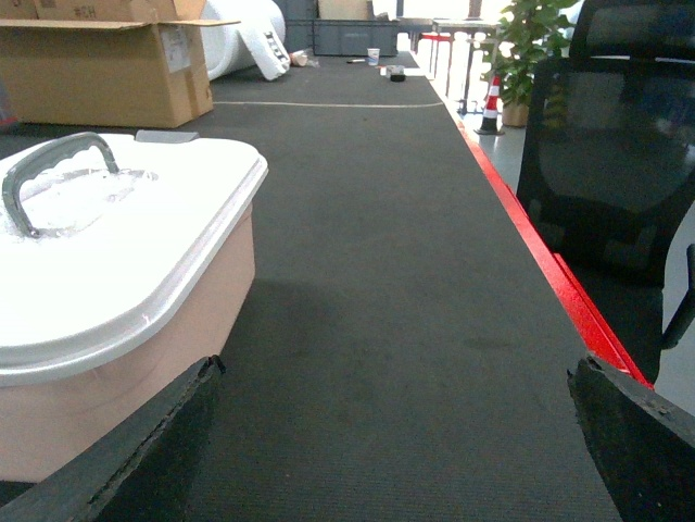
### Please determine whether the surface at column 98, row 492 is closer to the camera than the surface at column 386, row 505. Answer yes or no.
Yes

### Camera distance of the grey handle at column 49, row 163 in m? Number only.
0.326

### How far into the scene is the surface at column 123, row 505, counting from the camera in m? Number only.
0.070

